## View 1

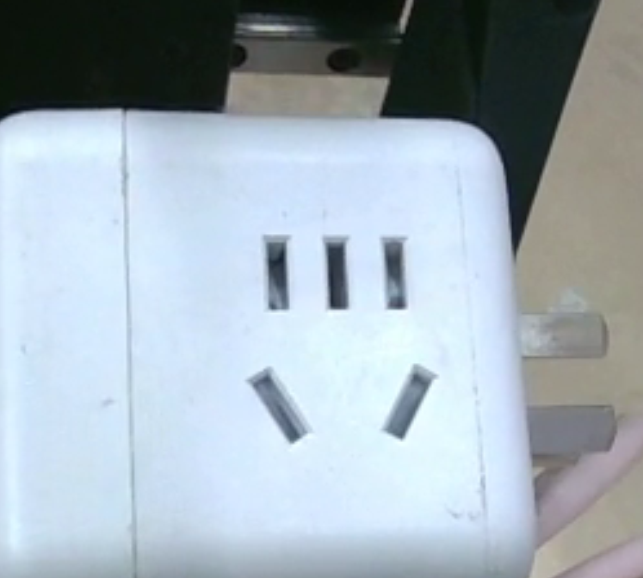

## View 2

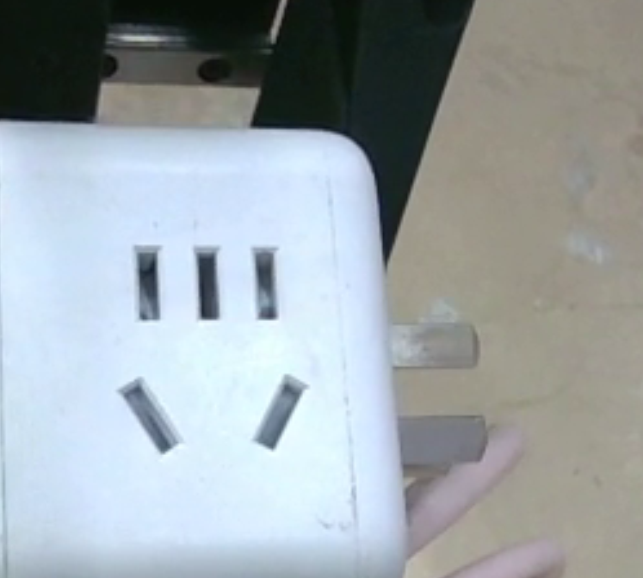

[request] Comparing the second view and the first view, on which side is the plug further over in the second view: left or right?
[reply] left
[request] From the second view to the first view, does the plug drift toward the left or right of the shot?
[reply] right
